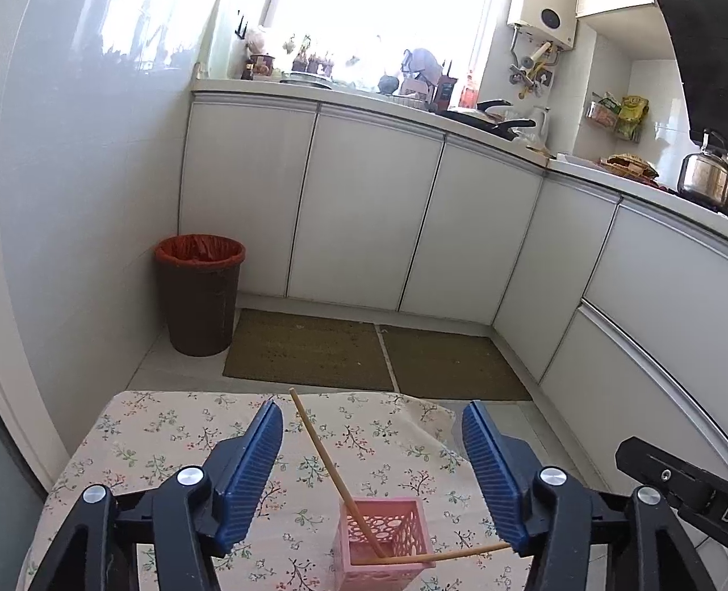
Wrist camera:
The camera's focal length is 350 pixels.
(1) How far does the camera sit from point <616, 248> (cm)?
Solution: 75.7 cm.
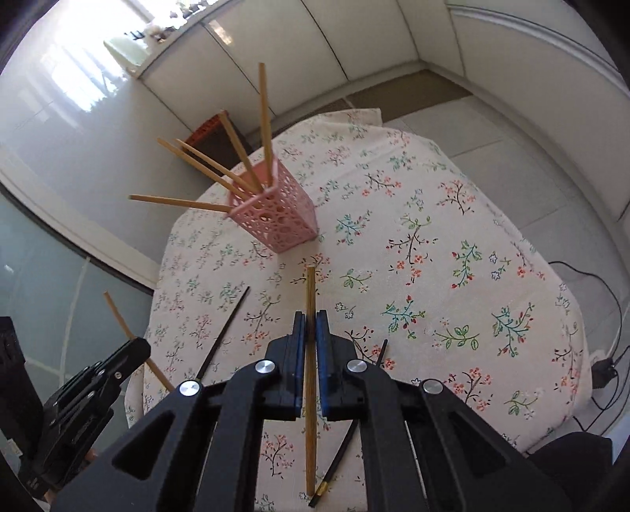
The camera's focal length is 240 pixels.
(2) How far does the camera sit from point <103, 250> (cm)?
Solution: 38.9 cm.
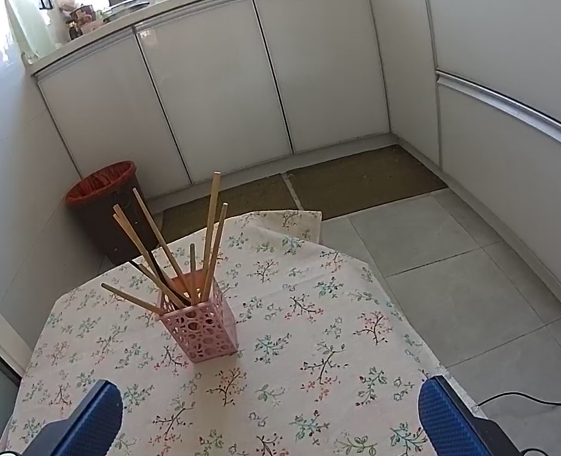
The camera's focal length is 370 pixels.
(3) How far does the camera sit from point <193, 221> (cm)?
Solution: 132.8 cm.
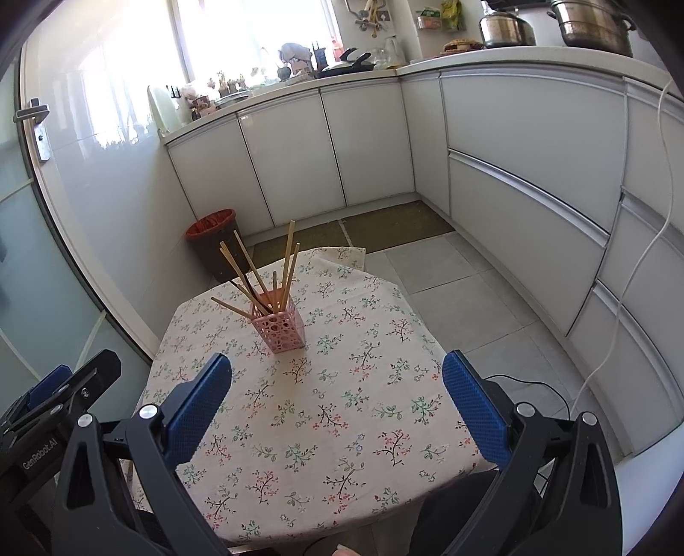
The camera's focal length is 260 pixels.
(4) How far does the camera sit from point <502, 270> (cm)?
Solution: 84.4 cm.
